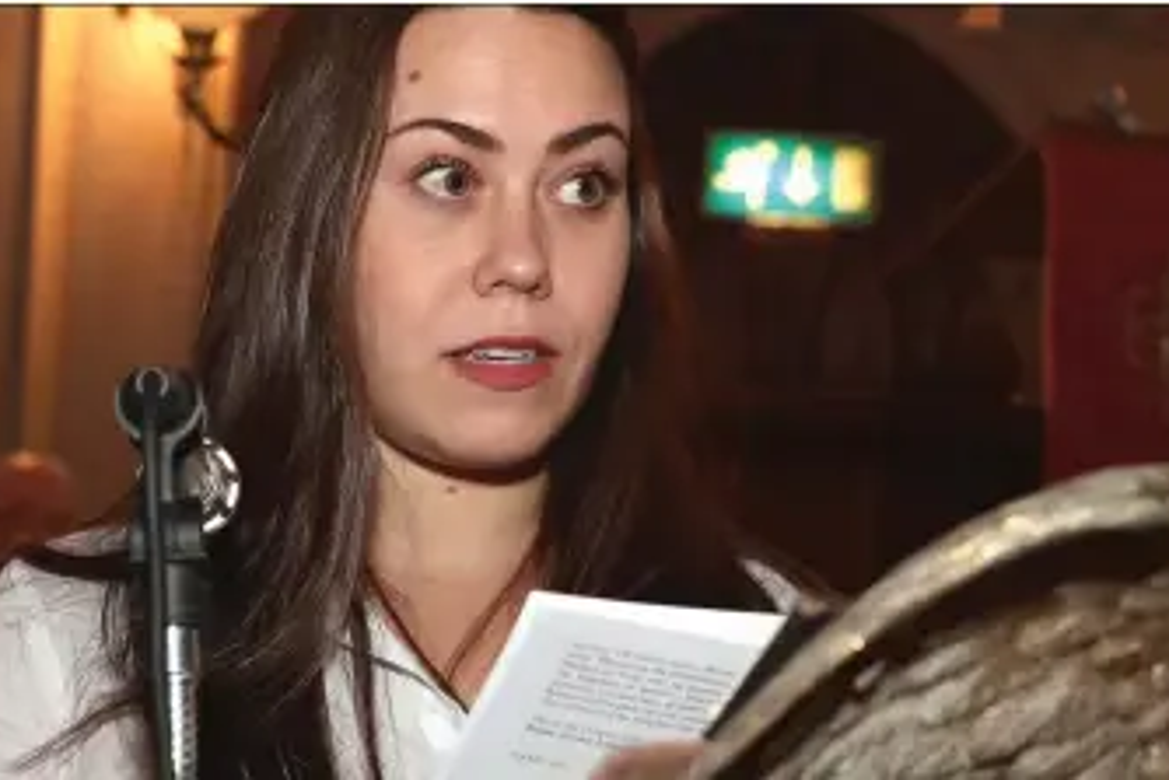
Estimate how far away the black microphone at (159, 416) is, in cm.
95.9
